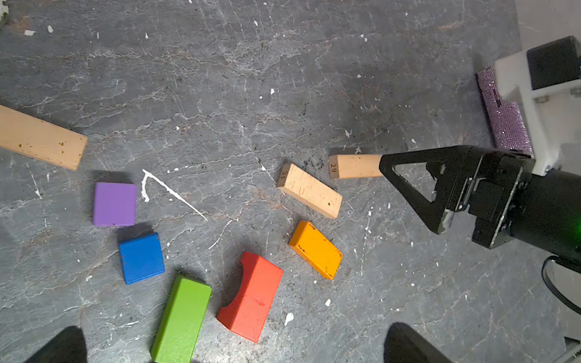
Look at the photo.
What's the distance from my viewpoint to point column 429, row 253?
[A] 46.3 centimeters [B] 188.1 centimeters [C] 93.3 centimeters
Answer:
A
Work out how far point column 342, row 25 is from the camera's viewpoint.
[A] 39.8 centimeters [B] 18.1 centimeters
Answer:
A
I'd like the distance from the camera to point column 518, row 181.
[A] 82.1 centimeters [B] 37.9 centimeters [C] 55.8 centimeters [D] 25.8 centimeters
Answer:
D
what depth is point column 140, row 37 at
[A] 13.0 centimeters [B] 24.4 centimeters [C] 6.9 centimeters [D] 46.0 centimeters
Answer:
B
Let me check the distance from point column 63, row 274 to point column 238, row 194.
[A] 10.1 centimeters [B] 15.5 centimeters
Answer:
B
depth from camera for point column 224, row 112
[A] 28.8 centimeters [B] 76.6 centimeters [C] 47.0 centimeters
Answer:
A
depth from camera for point column 238, row 194
[A] 55.0 centimeters [B] 29.2 centimeters [C] 194.6 centimeters [D] 103.4 centimeters
Answer:
B
Depth to point column 63, row 274, please.
[A] 34.5 centimeters [B] 20.1 centimeters
Answer:
B
